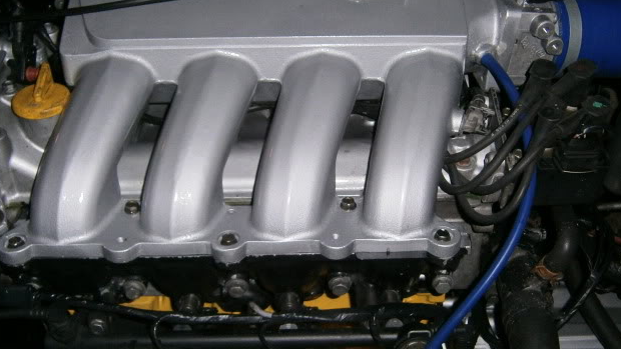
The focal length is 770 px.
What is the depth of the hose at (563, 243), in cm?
72.5
